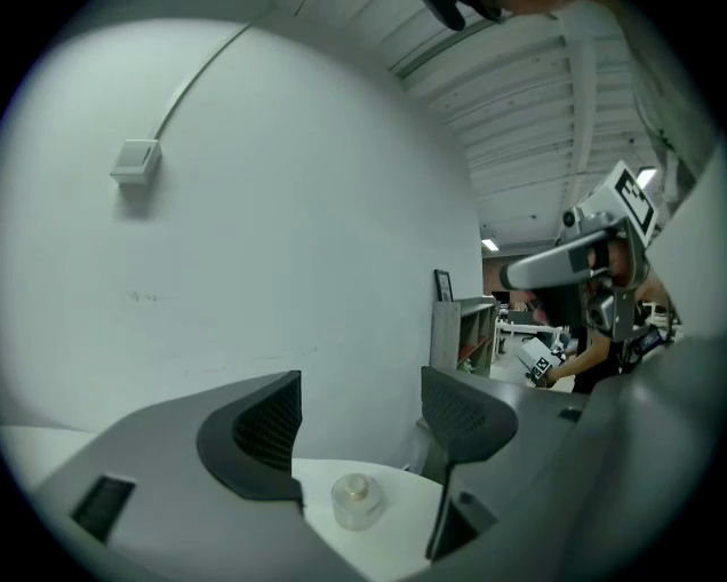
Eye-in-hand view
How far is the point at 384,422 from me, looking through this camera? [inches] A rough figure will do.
23 in.
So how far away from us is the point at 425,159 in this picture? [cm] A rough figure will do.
80 cm.
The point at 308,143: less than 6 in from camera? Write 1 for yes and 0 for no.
0
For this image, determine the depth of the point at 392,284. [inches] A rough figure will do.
24 in.
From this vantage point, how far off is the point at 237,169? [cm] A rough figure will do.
29 cm.
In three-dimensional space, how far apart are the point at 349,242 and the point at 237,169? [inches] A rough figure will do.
13 in.
